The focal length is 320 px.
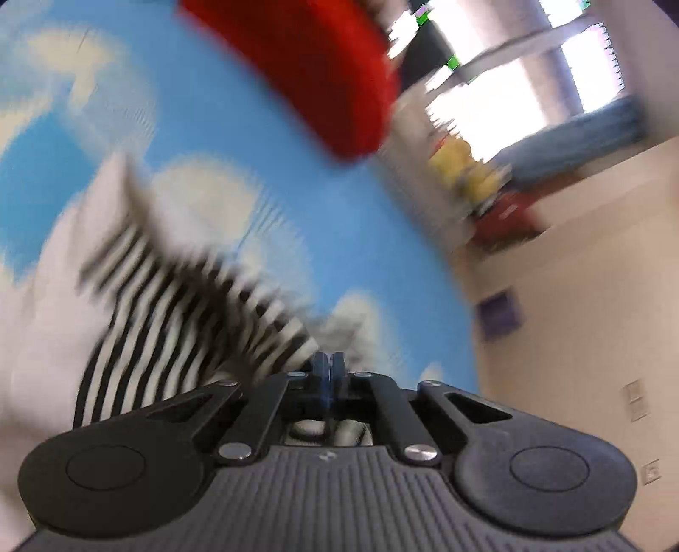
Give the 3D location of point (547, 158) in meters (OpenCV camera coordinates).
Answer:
(1.296, -0.754, 1.463)

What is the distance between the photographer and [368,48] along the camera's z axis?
18.54 inches

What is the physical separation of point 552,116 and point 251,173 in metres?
2.160

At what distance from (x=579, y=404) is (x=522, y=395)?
28.4 cm

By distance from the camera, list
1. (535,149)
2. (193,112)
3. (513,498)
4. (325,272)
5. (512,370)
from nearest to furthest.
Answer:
1. (513,498)
2. (193,112)
3. (325,272)
4. (512,370)
5. (535,149)

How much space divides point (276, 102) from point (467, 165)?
0.987 m

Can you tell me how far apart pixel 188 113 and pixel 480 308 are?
1.380 meters

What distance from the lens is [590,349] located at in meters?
1.030

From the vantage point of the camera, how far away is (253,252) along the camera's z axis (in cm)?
36.4

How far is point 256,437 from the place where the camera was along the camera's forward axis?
0.210ft

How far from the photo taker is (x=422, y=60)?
2.065 feet

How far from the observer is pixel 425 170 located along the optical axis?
1.160 m

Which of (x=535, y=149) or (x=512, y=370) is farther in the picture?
(x=535, y=149)

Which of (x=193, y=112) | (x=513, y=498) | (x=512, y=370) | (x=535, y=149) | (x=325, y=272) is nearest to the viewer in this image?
(x=513, y=498)

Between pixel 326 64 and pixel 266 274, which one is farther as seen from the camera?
pixel 326 64

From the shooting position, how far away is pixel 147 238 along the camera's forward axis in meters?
0.234

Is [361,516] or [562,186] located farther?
[562,186]

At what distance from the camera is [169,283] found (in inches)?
9.45

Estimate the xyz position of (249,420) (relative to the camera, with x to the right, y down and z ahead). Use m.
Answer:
(-0.021, 0.034, 0.071)

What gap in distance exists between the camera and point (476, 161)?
1231 mm

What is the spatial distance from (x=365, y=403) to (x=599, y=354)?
4.891 feet

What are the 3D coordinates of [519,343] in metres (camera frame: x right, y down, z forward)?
(0.884, 0.286, 1.286)

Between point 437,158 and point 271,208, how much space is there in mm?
970
